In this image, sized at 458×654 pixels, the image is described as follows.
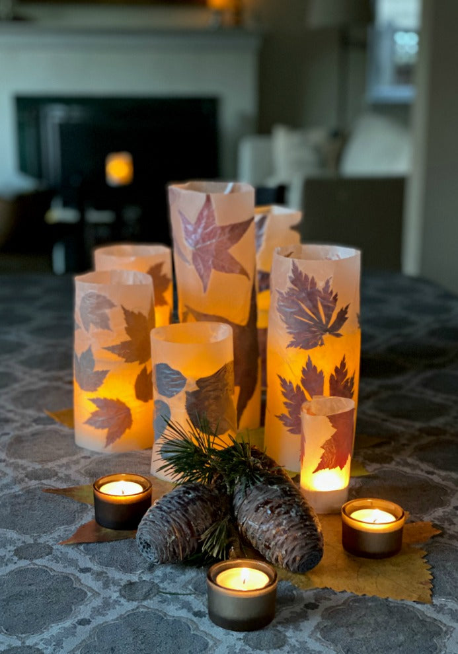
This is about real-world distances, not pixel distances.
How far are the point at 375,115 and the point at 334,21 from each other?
2.40 feet

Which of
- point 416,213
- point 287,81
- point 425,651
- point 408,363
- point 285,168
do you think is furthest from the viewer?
point 287,81

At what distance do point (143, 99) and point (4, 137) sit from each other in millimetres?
948

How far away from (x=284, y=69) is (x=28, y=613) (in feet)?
17.0

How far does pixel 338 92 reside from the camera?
5.31 meters

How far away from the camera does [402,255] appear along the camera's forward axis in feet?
11.0

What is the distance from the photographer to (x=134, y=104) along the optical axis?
5.17 meters

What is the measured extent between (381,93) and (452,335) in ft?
13.8

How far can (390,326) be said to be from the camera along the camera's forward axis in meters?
1.37

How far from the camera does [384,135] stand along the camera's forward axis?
13.2ft

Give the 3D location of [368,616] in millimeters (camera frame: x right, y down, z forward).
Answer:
(99, 206, 561)

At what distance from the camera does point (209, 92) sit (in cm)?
516

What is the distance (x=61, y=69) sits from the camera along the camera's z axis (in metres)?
5.09

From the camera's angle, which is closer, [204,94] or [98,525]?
[98,525]

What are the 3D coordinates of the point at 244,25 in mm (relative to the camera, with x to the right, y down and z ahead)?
(100, -1991, 5191)

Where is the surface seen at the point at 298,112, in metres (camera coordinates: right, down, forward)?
(0.47, -1.47, 5.38)

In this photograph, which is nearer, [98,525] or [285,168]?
[98,525]

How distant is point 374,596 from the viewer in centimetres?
59

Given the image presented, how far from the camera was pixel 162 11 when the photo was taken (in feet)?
16.9

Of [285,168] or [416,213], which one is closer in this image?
[416,213]

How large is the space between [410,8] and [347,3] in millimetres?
839

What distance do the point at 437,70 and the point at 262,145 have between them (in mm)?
2118

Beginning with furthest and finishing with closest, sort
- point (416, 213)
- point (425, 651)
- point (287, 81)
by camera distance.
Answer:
point (287, 81) > point (416, 213) > point (425, 651)
